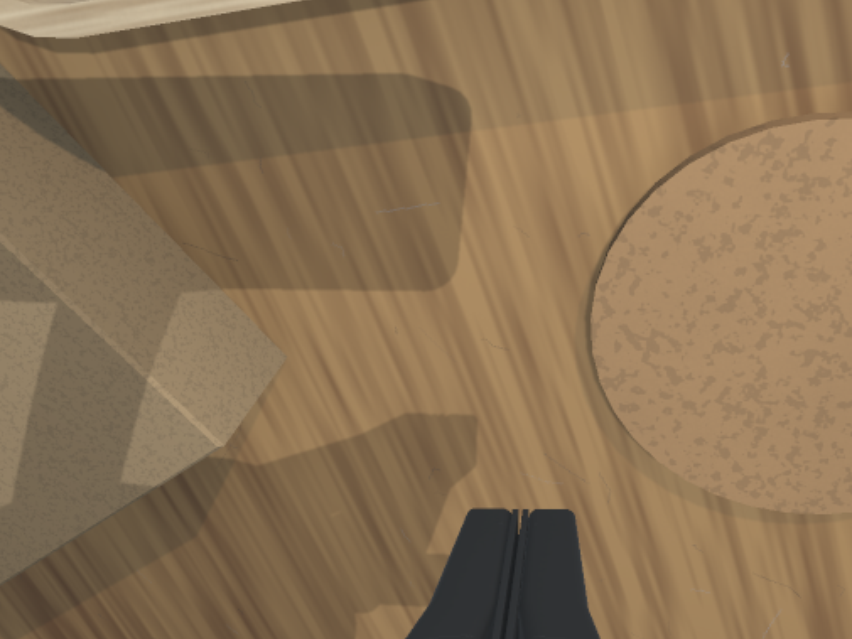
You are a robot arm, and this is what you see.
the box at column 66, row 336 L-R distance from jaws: Left: 0.094 m.
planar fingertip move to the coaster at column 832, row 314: Right: 0.062 m, then up: 0.021 m.
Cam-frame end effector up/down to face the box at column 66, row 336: Up.
